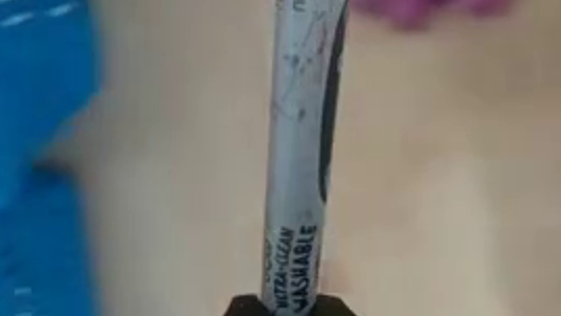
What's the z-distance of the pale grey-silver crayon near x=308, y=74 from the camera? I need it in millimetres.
80 mm
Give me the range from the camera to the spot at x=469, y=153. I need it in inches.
6.7 in
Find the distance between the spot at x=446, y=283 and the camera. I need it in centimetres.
18.3 cm
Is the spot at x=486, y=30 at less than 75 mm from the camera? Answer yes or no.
no
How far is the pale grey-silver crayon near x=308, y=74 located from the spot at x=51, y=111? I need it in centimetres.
10.5 cm
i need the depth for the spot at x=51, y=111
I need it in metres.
0.167 m
